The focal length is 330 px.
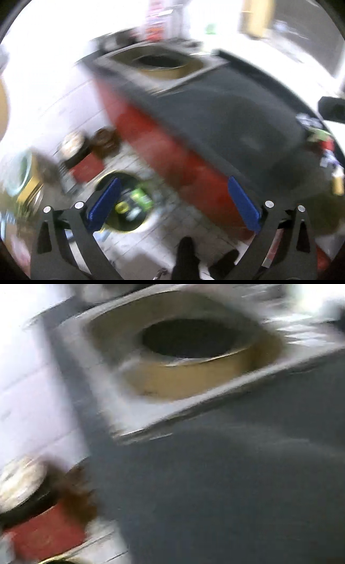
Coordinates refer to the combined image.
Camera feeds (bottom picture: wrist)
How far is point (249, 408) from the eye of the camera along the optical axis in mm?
413

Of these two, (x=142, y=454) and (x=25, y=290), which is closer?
(x=142, y=454)

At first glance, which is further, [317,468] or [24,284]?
[24,284]

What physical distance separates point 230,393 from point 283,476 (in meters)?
0.15

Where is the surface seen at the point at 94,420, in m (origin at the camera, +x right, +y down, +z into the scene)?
(-0.108, -0.008, 0.451)

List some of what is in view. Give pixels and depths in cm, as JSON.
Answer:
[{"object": "dark counter", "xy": [307, 501], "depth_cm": 30.2}]

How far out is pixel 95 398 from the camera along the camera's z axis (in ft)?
1.60

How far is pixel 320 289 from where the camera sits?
513 mm

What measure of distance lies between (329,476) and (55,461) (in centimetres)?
109.4

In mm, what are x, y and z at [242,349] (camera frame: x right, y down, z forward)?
(125, -139, 577)

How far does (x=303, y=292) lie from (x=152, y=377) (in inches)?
12.63

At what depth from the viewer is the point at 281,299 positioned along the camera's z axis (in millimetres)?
583

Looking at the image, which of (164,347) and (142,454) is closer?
(142,454)

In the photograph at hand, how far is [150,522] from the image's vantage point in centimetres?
31.8

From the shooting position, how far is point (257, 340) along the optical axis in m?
0.58

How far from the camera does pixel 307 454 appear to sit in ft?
1.13

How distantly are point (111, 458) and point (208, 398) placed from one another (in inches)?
5.74

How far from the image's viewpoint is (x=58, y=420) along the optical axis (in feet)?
3.68
